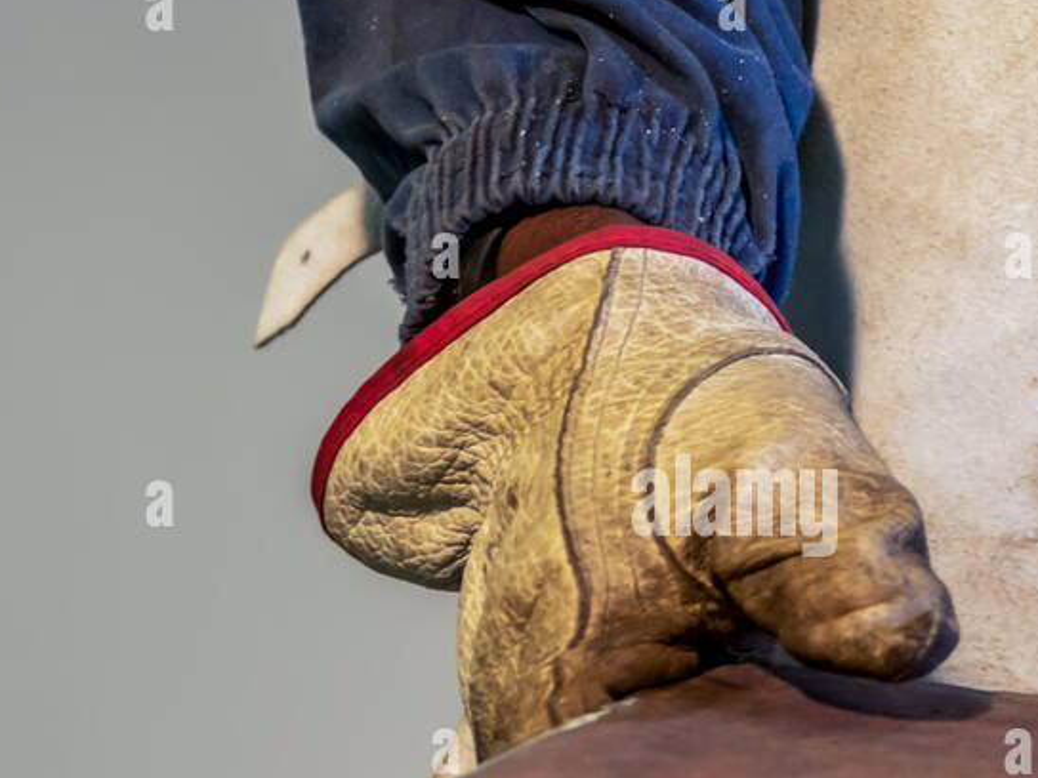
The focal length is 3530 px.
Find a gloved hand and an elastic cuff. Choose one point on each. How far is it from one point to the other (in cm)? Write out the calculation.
Gloved hand: at (582, 506), depth ≈ 84.2 cm
Elastic cuff: at (567, 172), depth ≈ 90.8 cm
Difference across the image ≈ 8.7 cm
Depth difference = 90.8 - 84.2 = 6.6 cm
Straight-line distance = √(difference across the image² + depth difference²) = √(8.7² + 6.6²) = 10.9 cm
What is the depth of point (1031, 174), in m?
0.968
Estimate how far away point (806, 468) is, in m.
0.806
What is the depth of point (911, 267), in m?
0.986
